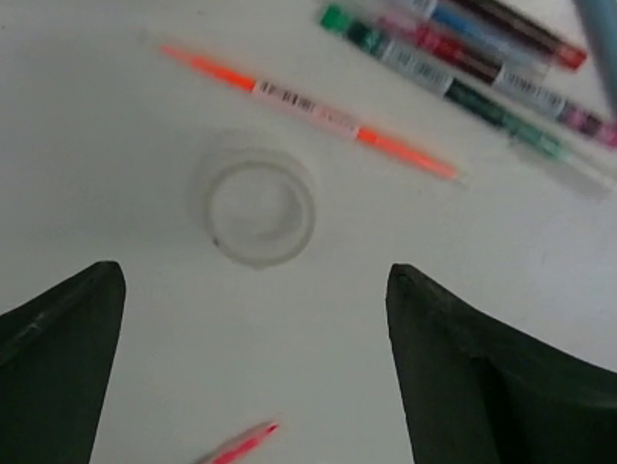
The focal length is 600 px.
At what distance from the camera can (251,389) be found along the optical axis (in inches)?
12.58

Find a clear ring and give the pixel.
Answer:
[259,205]

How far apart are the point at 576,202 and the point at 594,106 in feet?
0.138

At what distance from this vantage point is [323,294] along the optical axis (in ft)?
0.963

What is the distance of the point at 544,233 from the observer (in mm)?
271

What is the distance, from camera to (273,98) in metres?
0.259

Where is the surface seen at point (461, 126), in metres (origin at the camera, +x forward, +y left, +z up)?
(0.256, -0.065, 0.045)

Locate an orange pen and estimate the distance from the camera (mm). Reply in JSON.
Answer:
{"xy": [310, 112], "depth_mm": 259}

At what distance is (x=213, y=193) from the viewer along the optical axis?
276mm

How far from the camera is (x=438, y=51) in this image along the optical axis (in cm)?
24.0

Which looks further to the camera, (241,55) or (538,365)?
(241,55)

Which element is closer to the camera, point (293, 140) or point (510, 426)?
point (510, 426)

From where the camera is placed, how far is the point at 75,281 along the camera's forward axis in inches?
4.98

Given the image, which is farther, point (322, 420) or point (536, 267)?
point (322, 420)

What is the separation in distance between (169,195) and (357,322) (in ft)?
0.362

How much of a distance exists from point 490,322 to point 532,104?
0.166 m

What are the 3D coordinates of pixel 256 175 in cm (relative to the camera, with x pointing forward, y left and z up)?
(27.1, 2.4, 2.6)

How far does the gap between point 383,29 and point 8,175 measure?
0.633 ft

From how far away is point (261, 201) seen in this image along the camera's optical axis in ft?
0.901
